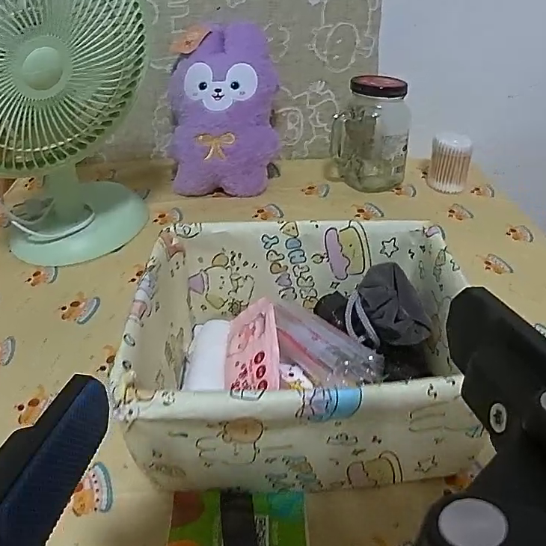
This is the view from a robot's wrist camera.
Would nudging the purple plush toy at pixel 222,90 rightward in the camera's view give it more room from the green desk fan at pixel 31,50?
=> Yes
Suppose another picture is butted against this photo's left edge. Is the green desk fan at pixel 31,50 nearer that shared border than the opposite edge?
=> Yes
Should the camera pan right to bring the beige cloth at pixel 6,330 to the centre of the shot?
=> No
If you cut the picture in two and binned the half without the part of the beige cloth at pixel 6,330, which half, right or left, did you bin?
=> Right
Moving your eyes downward from the top of the picture, which do you hit first: the purple plush toy at pixel 222,90 or the pink wet wipes pack at pixel 251,357?
=> The purple plush toy
